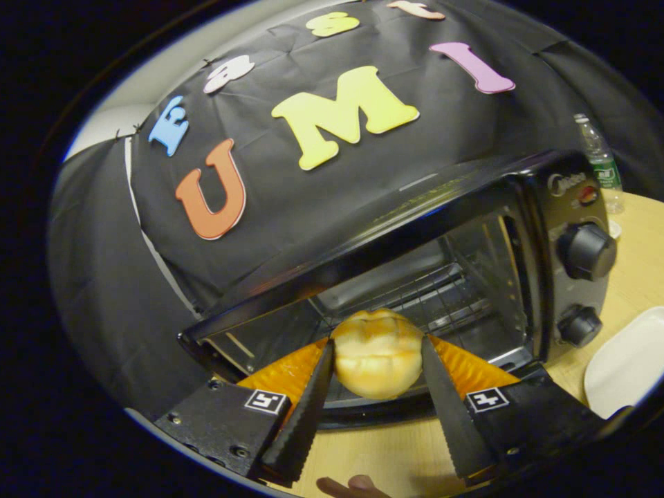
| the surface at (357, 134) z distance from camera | 51.1 cm |
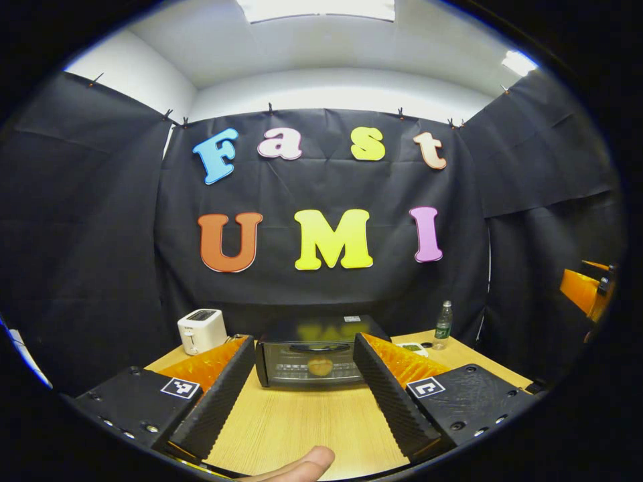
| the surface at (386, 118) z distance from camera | 108.2 cm |
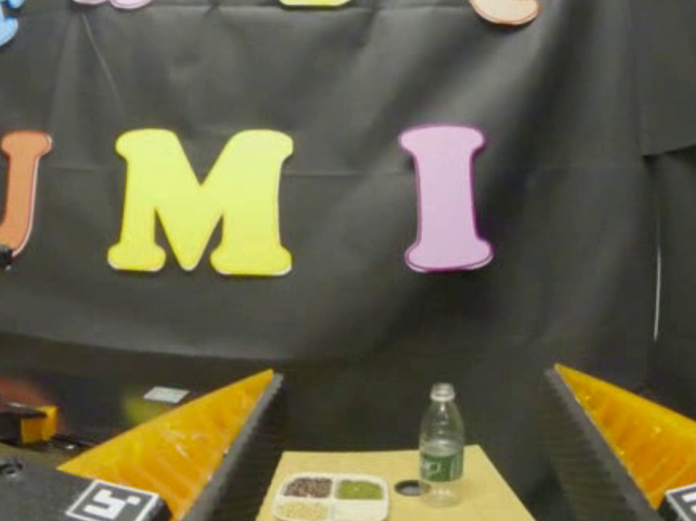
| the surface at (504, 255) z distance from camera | 95.7 cm |
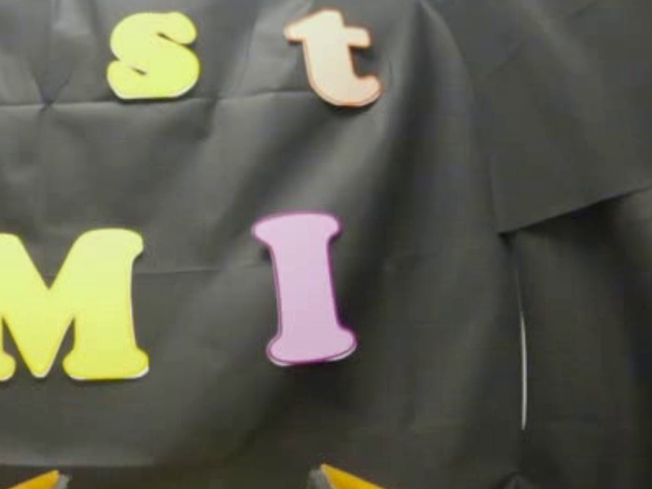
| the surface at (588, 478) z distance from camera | 77.2 cm |
